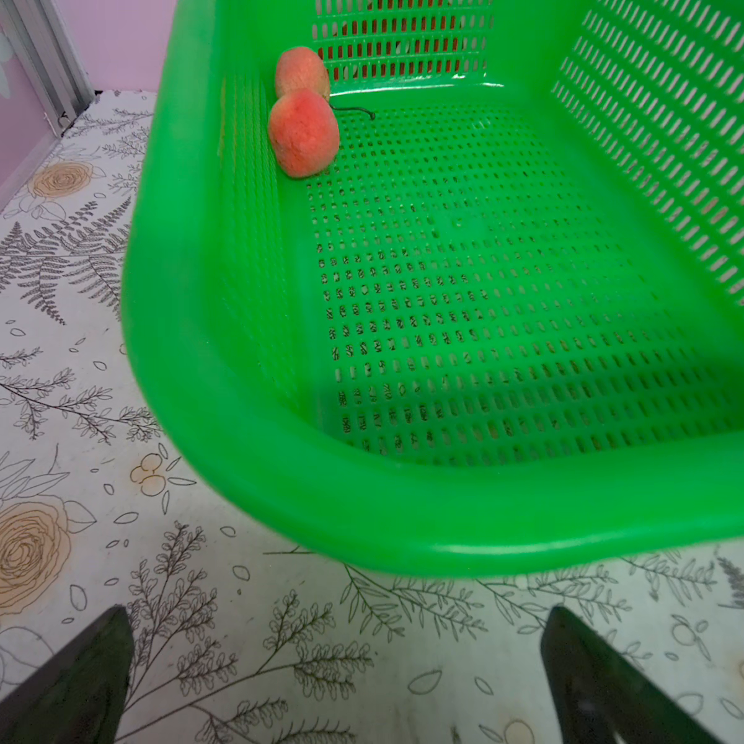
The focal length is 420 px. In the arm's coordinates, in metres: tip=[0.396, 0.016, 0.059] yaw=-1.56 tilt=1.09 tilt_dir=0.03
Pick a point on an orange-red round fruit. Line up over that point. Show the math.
Orange-red round fruit: pixel (304, 130)
Going straight down, the gripper lands at: (339, 656)
Offset right in the image: about -0.017 m
Offset up in the image: about 0.241 m
Image right, in the arm's axes = (cos(yaw), sin(yaw)) = (cos(-1.56), sin(-1.56)) = (0.011, -1.000)
Image up, in the arm's axes = (-sin(yaw), cos(yaw)) = (1.000, 0.011)
Move = offset right * image right + offset up * image up = -0.017 * (0.011, -1.000) + 0.241 * (1.000, 0.011) = (0.241, 0.020) m
Target = tip + move = (0.396, 0.016) + (0.241, 0.020) = (0.637, 0.036) m
Distance to move = sqrt(0.241^2 + 0.020^2) = 0.242 m
Lined up already (within 0.02 m)? 0.242 >= 0.02, so no
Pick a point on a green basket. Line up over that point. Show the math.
Green basket: pixel (581, 332)
Going straight down, the gripper lands at: (339, 656)
Offset right in the image: about 0.118 m
Offset up in the image: about 0.124 m
Image right, in the arm's axes = (cos(yaw), sin(yaw)) = (cos(-1.56), sin(-1.56)) = (0.011, -1.000)
Image up, in the arm's axes = (-sin(yaw), cos(yaw)) = (1.000, 0.011)
Move = offset right * image right + offset up * image up = 0.118 * (0.011, -1.000) + 0.124 * (1.000, 0.011) = (0.125, -0.117) m
Target = tip + move = (0.396, 0.016) + (0.125, -0.117) = (0.521, -0.101) m
Distance to move = sqrt(0.125^2 + (-0.117)^2) = 0.171 m
Lined up already (within 0.02 m)? 0.171 >= 0.02, so no
